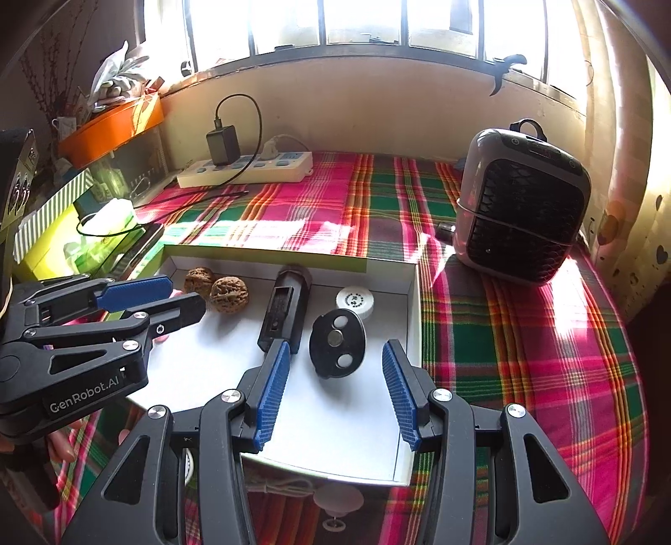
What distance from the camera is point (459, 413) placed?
6.6 cm

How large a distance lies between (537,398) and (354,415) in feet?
0.45

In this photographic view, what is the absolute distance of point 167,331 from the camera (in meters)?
0.11

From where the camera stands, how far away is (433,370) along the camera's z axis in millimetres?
159

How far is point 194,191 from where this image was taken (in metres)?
0.39

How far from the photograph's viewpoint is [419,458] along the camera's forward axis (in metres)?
0.12

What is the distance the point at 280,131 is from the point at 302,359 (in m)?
0.43

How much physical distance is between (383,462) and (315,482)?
0.131 feet

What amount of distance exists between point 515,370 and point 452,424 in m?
0.13

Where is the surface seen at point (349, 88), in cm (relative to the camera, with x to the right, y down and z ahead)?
(2.8, -33.1, 35.3)

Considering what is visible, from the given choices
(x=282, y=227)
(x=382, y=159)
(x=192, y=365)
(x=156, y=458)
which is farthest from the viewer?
(x=382, y=159)

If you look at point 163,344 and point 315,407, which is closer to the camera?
point 315,407

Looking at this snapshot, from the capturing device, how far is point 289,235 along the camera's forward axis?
0.27 meters

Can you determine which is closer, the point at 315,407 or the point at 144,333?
the point at 144,333

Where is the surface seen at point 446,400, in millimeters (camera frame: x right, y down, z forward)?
(37, 40, 74)

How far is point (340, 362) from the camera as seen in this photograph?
0.501 feet

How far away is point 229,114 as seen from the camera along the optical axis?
407 mm

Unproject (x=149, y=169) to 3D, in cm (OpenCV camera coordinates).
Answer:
(-40.7, -24.7, 42.2)

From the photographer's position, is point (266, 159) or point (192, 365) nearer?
point (192, 365)

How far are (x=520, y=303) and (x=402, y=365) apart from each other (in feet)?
0.57

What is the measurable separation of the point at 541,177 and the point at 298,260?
19.9cm

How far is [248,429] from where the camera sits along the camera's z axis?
67mm

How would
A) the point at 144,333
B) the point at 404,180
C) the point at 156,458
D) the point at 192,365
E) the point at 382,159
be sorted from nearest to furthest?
the point at 156,458, the point at 144,333, the point at 192,365, the point at 404,180, the point at 382,159
